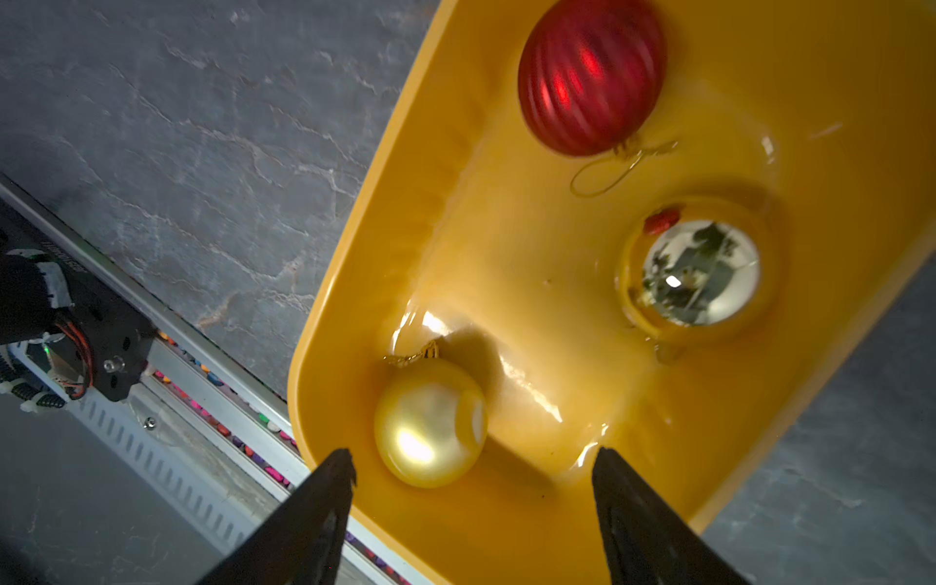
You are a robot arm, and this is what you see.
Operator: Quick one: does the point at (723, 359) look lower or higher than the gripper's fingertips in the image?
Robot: higher
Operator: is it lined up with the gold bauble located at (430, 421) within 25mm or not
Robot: no
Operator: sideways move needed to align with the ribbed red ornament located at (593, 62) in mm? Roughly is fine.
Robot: right 42mm
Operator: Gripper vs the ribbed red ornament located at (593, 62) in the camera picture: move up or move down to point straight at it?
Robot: up
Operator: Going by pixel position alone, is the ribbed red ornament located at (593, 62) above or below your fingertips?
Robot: above
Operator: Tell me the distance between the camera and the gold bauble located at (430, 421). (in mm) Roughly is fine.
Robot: about 152mm
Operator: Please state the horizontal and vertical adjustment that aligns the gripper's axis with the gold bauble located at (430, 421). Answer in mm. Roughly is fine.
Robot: left 19mm, down 33mm
